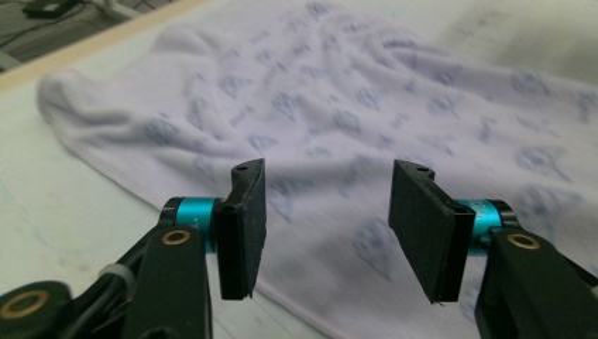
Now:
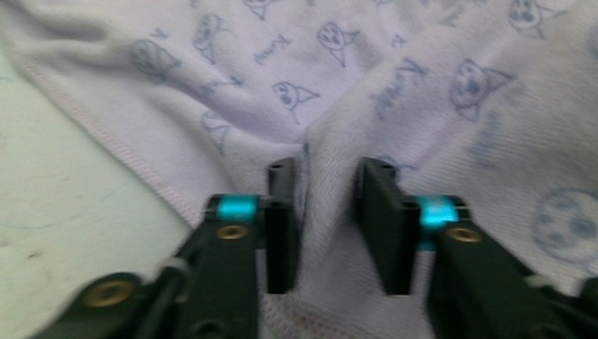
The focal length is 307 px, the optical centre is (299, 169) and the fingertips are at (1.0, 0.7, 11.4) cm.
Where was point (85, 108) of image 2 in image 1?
[115, 168]
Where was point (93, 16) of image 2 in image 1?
[120, 108]
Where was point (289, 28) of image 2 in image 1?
[253, 101]
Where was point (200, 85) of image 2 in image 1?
[194, 141]
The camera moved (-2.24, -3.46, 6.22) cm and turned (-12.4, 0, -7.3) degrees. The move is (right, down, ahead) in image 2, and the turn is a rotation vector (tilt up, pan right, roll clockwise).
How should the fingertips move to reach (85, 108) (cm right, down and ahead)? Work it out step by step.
In image 1: (115, 168)
Lens distortion: small
Without the rotation = (115, 168) rotated by (12.4, 0, 7.3) degrees = (115, 76)
Disparity in y = 76 - 108 = -32 px
Pixels from centre = 76 - 169 = -93 px
Depth = (focal length · move down - pixels from centre · move ahead) / disparity = (307 · (-3.46) - (-93) · 6.22) / (-32) = (-1062.22 - (-578.46)) / (-32) = -483.76 / (-32) = 15.1 cm
Right of the camera = (x - centre x) · depth / focal length = (85 - 299) · 15.1 / 307 = -10.5 cm
Down from the camera = (y - centre y) · depth / focal length = (108 - 169) · 15.1 / 307 = -3.0 cm
From the fingertips = (right, down, depth) - fingertips = (-10.5, -3.0, 15.1) - (1.0, 0.7, 11.4) = (-11.5, -3.7, 3.7) cm
Between the fingers? no
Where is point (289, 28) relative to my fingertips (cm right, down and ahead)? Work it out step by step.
In image 1: (253, 101)
Lens distortion: small
Without the rotation = (253, 101) rotated by (12.4, 0, 7.3) degrees = (264, 21)
Disparity in x = 264 - 289 = -25 px
Pixels from centre = 264 - 299 = -35 px
Depth = (focal length · move right - pixels from centre · move ahead) / disparity = (307 · (-2.24) - (-35) · 6.22) / (-25) = (-687.68 - (-217.7)) / (-25) = -469.98 / (-25) = 18.8 cm
Right of the camera = (x - centre x) · depth / focal length = (289 - 299) · 18.8 / 307 = -0.6 cm
Down from the camera = (y - centre y) · depth / focal length = (28 - 169) · 18.8 / 307 = -8.6 cm
From the fingertips = (right, down, depth) - fingertips = (-0.6, -8.6, 18.8) - (1.0, 0.7, 11.4) = (-1.6, -9.3, 7.4) cm
Between the fingers? no
